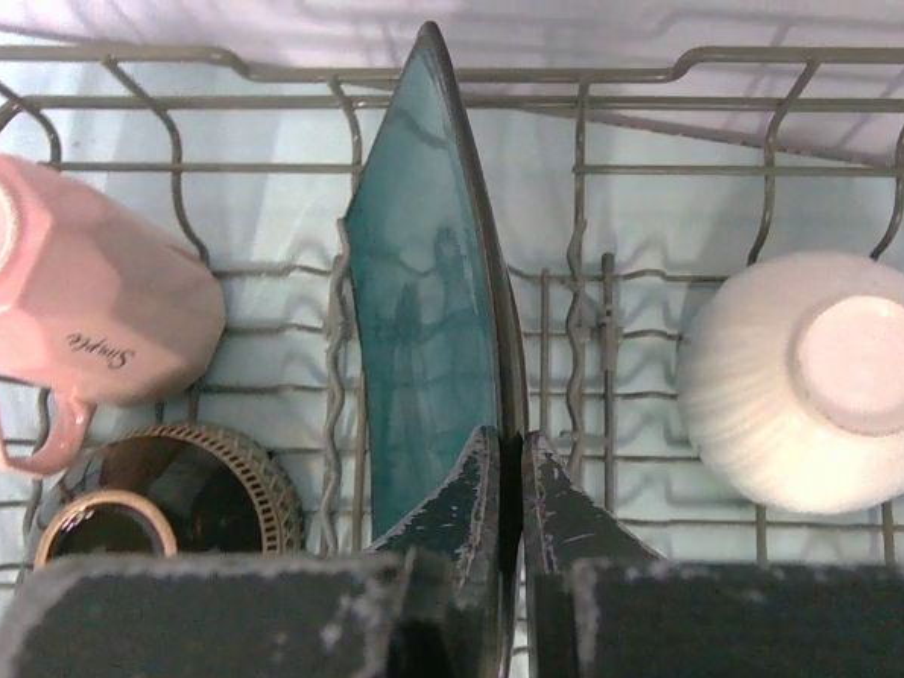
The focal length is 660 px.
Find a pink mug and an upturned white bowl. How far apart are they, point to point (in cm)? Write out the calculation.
Pink mug: pixel (32, 289), depth ≈ 21.3 cm
Upturned white bowl: pixel (822, 380), depth ≈ 24.4 cm
Gap across the image ≈ 27.5 cm
Depth gap = 24.4 - 21.3 = 3.1 cm
Straight-line distance = √(gap across the image² + depth gap²) = √(27.5² + 3.1²) = 27.7 cm
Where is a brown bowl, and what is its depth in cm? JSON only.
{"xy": [177, 494], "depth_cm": 25.4}
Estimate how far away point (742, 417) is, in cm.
26.1
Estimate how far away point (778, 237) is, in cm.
32.8
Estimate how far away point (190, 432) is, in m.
0.284
